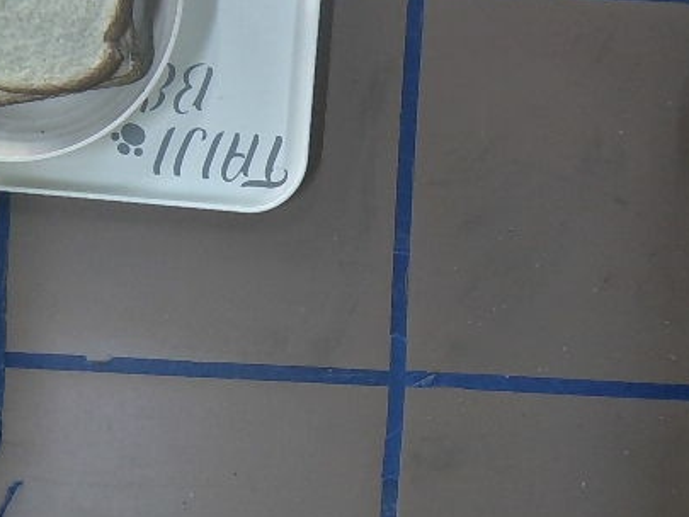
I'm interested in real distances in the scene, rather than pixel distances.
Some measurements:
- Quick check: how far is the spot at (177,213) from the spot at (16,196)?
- 10.0 cm.
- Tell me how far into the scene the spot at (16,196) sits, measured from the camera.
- 48.9 cm.
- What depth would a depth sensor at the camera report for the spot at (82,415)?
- 48.8 cm.
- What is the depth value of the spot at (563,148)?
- 47.5 cm.
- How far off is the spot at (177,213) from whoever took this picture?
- 48.5 cm.
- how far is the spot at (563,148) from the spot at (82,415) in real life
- 33.7 cm.
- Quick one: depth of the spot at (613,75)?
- 47.2 cm.
